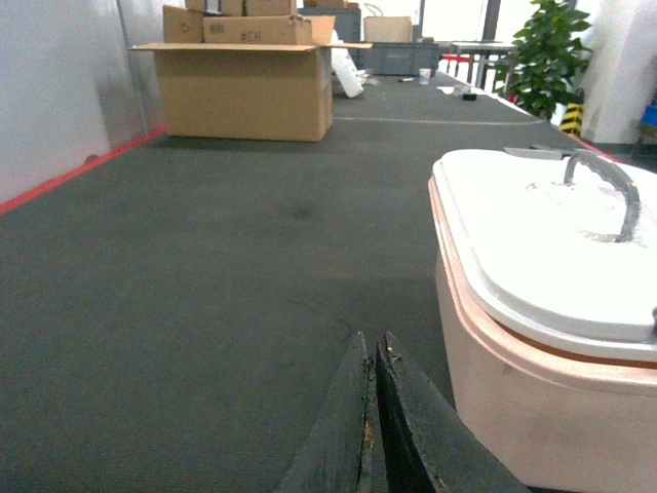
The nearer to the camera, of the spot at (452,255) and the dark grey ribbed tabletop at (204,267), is the spot at (452,255).
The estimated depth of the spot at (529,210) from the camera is 34.0 centimeters.
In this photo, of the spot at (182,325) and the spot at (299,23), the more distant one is the spot at (299,23).
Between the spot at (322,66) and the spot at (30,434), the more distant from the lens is the spot at (322,66).
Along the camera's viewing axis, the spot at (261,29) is 108.0 centimeters out.
